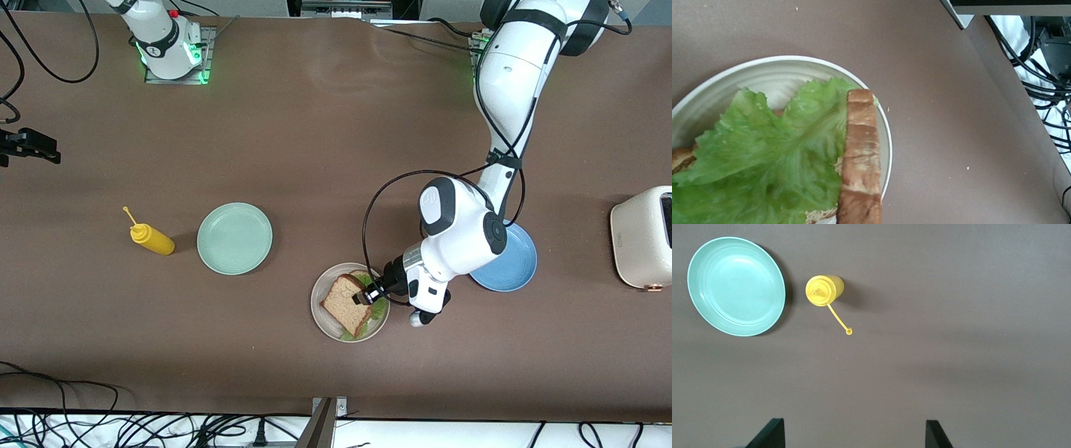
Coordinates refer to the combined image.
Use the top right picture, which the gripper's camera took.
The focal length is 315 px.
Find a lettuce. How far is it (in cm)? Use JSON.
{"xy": [756, 169], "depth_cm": 20.9}
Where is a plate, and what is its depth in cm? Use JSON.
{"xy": [773, 74], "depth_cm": 23.0}
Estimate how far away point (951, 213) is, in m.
0.450
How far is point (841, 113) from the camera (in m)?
0.227
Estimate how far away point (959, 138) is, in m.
0.410
